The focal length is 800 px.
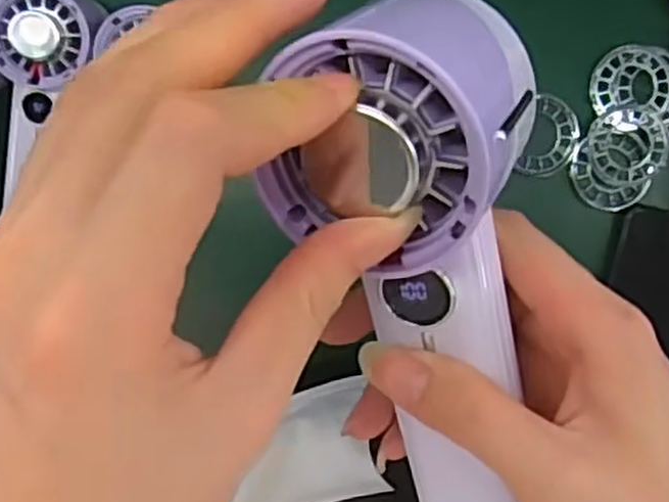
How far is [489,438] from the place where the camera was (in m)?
0.215

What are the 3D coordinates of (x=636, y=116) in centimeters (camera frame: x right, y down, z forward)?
(21.7, -9.7, 55.7)

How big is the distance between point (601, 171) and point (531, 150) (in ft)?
0.172

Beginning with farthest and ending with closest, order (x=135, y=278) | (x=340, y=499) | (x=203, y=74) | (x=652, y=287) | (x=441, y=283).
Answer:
(x=652, y=287) > (x=340, y=499) > (x=441, y=283) > (x=203, y=74) > (x=135, y=278)

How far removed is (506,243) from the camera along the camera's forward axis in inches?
9.07

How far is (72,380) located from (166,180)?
40mm

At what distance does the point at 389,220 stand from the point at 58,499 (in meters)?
0.092

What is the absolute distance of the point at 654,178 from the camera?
562 mm

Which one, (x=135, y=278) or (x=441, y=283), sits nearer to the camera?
(x=135, y=278)

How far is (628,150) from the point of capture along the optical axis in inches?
22.07

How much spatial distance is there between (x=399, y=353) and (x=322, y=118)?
8.4 centimetres

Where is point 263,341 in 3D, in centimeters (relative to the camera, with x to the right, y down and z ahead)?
(-1.6, 2.1, 18.4)

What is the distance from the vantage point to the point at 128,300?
151mm

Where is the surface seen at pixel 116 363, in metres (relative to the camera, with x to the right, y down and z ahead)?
(-0.040, 0.021, 0.153)

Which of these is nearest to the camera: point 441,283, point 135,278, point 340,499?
point 135,278

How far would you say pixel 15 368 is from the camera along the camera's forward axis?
155mm

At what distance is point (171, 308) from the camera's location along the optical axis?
0.523 feet

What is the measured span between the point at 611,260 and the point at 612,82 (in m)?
0.128

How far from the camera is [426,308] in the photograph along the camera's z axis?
0.222 metres

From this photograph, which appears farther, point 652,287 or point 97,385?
point 652,287

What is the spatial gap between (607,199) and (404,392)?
395 mm

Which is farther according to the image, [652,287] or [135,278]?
[652,287]

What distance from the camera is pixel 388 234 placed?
19.3 cm
